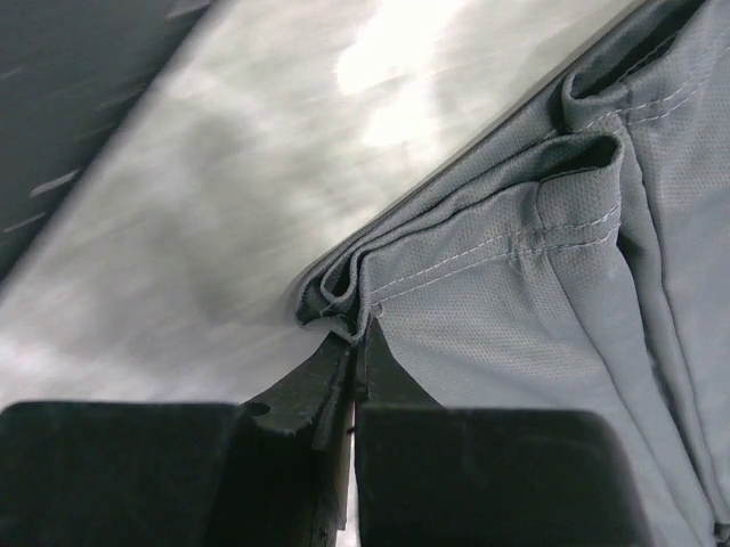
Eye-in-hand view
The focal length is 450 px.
Answer this for the image: the surface at (145, 353) closer to the camera than the t-shirt at (513, 296)? Reply YES or NO. YES
Which of the two, the surface at (64, 292) or the surface at (115, 73), is further from the camera? The surface at (64, 292)
What's the depth to the surface at (673, 391), in mm? ~212 millimetres
please estimate depth for the surface at (666, 206)
Report lengths in mm. ~152 millimetres
distance from camera to the surface at (204, 302), in mm? ~134 millimetres
If I drew a straight line from the t-shirt at (513, 296) to the surface at (64, 292), how long would it be, in mm? ~138 millimetres
Say the depth of the surface at (199, 190). Report lengths in mm. ~118 millimetres
Say how far the surface at (115, 73) is from the surface at (199, 190). Report lengths in mm. ~32 millimetres
